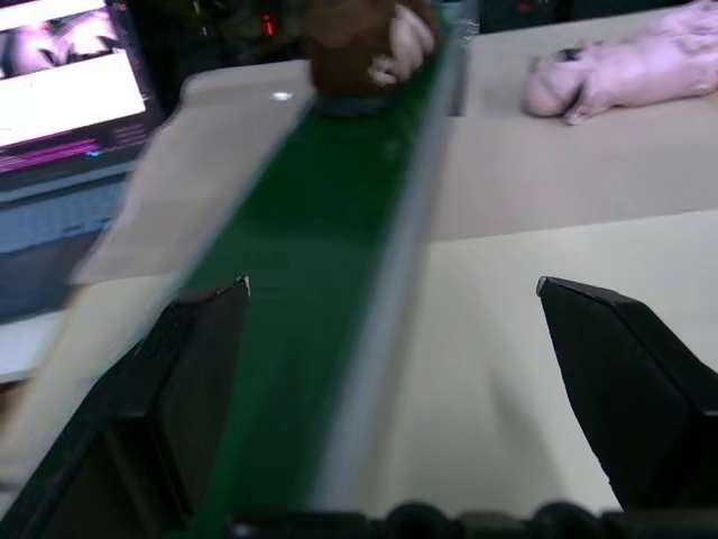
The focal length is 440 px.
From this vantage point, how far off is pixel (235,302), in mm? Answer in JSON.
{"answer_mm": 97}
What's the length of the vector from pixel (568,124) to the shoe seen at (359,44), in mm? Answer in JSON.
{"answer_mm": 203}
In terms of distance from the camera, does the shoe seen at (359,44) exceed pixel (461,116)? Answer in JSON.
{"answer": false}
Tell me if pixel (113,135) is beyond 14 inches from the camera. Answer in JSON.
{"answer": true}
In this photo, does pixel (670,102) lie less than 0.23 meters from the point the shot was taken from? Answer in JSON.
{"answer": false}
